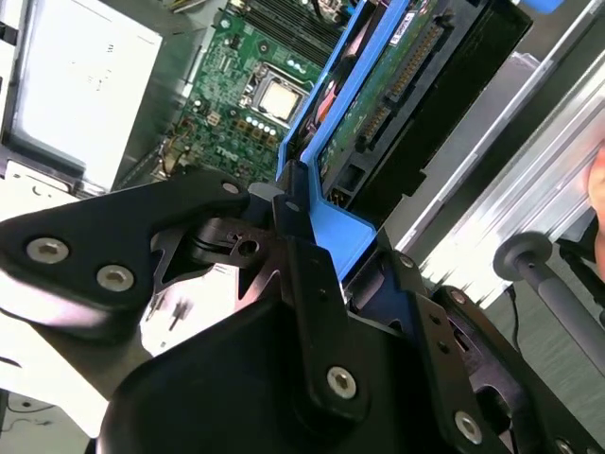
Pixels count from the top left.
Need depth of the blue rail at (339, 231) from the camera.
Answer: Around 13.3 cm.
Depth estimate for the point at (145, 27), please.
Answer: Around 24.4 cm.
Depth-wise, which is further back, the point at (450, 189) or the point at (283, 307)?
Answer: The point at (450, 189).
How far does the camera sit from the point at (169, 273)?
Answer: Around 10.0 cm.
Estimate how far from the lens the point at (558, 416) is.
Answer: Around 8.6 cm.
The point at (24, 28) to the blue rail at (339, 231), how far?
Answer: Around 25.8 cm.
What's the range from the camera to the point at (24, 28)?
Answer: Around 24.1 cm.
